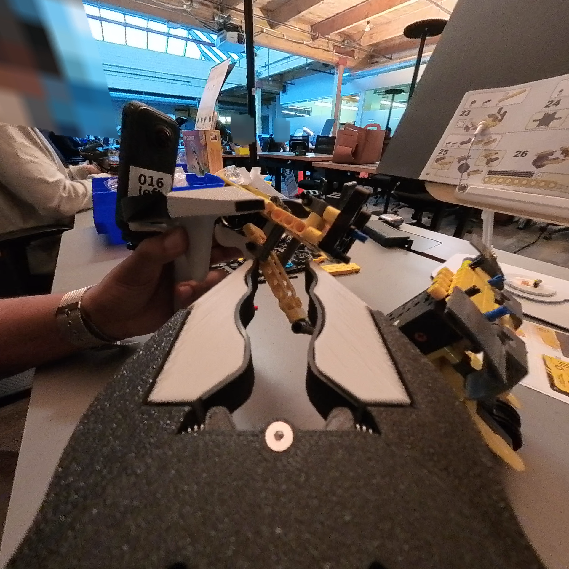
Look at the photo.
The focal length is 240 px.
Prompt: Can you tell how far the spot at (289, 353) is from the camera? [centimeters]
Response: 25.1 centimeters, roughly.

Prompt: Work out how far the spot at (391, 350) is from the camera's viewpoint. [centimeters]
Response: 7.8 centimeters, roughly.

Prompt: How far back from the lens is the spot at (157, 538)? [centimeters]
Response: That's 3.9 centimeters.

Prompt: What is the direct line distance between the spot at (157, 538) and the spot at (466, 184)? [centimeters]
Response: They're about 42.3 centimeters apart.

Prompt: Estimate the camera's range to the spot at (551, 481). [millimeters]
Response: I'd estimate 159 millimeters.

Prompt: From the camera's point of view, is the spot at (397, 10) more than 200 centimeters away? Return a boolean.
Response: True

